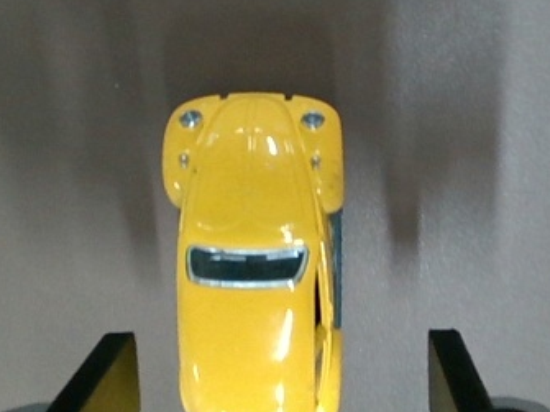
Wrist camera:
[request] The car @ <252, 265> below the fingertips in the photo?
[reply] no
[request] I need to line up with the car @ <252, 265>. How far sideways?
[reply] left: 0.2 in
